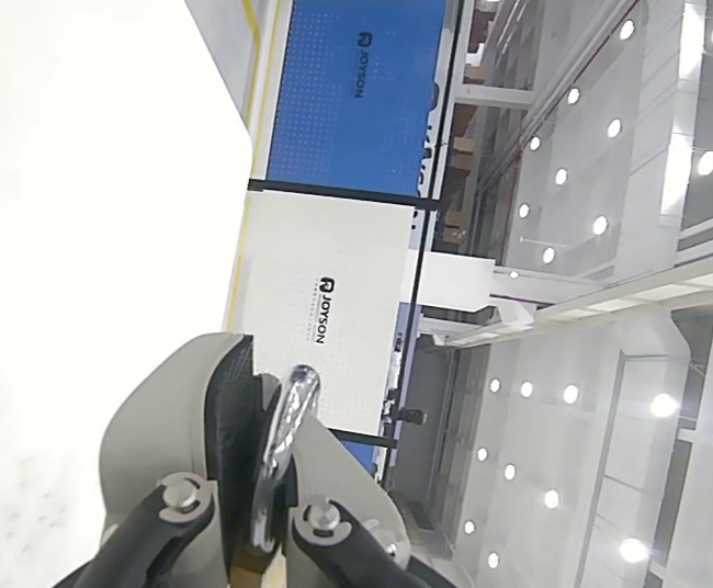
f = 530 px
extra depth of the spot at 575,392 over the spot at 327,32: 9.4 feet
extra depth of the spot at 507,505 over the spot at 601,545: 4.3 feet
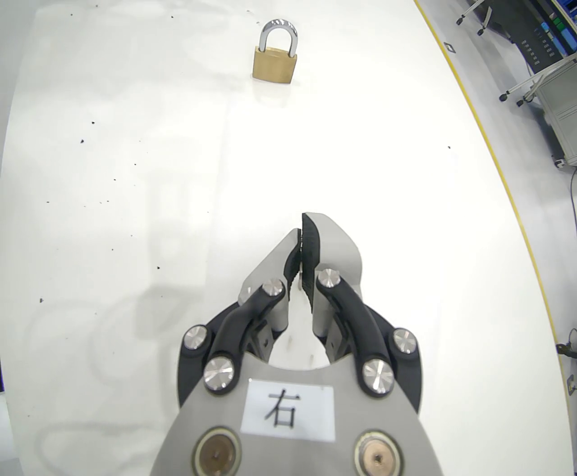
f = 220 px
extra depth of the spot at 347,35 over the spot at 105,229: 0.5 feet
